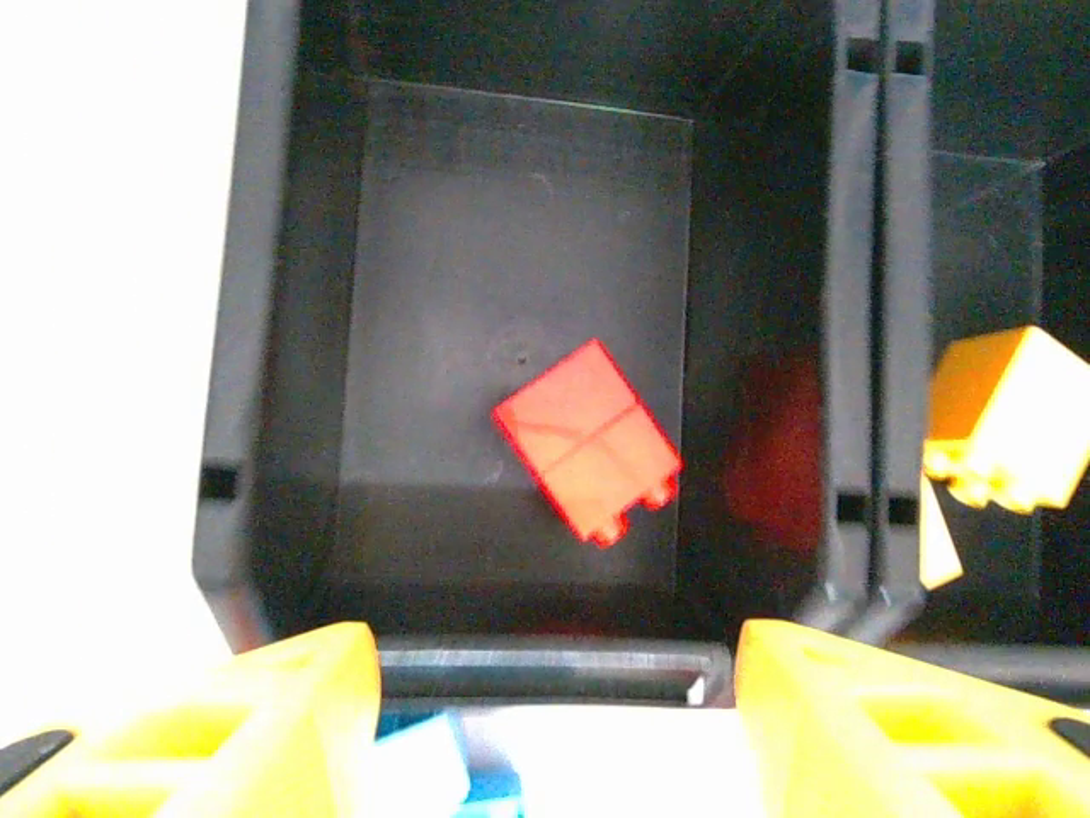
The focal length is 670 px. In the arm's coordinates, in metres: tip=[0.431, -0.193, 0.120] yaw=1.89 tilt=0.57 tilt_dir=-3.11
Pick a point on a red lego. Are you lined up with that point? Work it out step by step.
Red lego: pixel (576, 425)
Where the gripper would land: (495, 564)
Error right in the image ≈ 0.018 m
Error up in the image ≈ 0.037 m
Image right, in the arm's axes = (cos(yaw), sin(yaw)) = (cos(1.89), sin(1.89)) = (-0.314, 0.949)
Image up, in the arm's axes = (-sin(yaw), cos(yaw)) = (-0.949, -0.314)
Move = error right × image right + error up × image up = 0.018 × (-0.314, 0.949) + 0.037 × (-0.949, -0.314) = (-0.041, 0.005) m
Target = tip + move = (0.431, -0.193) + (-0.041, 0.005) = (0.390, -0.188) m
Length of the move = √((-0.041)² + 0.005²) = 0.041 m
Lined up (within 0.02 m)? 0.041 ≥ 0.02, so no
